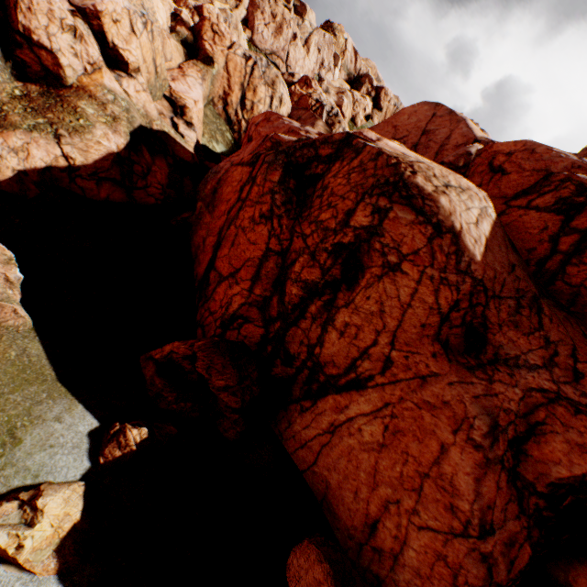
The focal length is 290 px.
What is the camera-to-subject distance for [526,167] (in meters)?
17.2

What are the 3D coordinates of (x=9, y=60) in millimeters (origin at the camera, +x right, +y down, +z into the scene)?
(-14213, -11687, 14695)

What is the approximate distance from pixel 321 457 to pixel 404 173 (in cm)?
1149

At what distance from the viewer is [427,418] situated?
1041 centimetres

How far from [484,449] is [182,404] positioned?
35.4ft

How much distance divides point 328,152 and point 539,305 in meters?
10.6

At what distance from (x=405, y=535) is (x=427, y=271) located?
8966 mm

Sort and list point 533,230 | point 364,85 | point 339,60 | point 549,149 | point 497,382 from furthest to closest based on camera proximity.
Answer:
point 364,85 → point 339,60 → point 549,149 → point 533,230 → point 497,382

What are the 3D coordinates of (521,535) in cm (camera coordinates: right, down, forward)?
(738, 782, 950)

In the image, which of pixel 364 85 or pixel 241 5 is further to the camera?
pixel 364 85

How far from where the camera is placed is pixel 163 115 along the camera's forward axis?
22797 mm

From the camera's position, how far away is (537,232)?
15.1m

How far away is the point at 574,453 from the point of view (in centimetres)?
974

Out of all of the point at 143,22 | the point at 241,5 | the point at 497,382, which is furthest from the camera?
the point at 241,5

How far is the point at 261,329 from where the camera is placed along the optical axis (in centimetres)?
1259

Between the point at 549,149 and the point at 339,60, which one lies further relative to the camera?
the point at 339,60

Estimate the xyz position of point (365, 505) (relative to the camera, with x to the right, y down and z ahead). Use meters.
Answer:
(2.61, 7.70, 10.65)

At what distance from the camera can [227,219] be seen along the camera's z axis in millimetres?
14969

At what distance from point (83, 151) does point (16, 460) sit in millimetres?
14378

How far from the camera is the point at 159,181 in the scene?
59.8 ft

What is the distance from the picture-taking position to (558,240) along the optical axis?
47.5 feet

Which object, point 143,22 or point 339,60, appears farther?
point 339,60

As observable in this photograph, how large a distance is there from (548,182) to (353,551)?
1987cm
